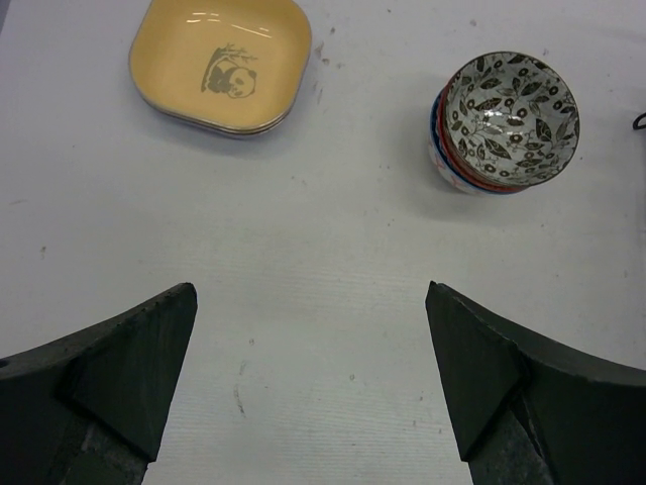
The estimated distance from the surface at (x=14, y=332) to the yellow plate near (x=220, y=66) is 11.3 inches.
The distance between the lens and the yellow plate near (x=220, y=66) is 14.5 inches.
From the lens, the surface at (x=290, y=236) is about 14.2 inches away.
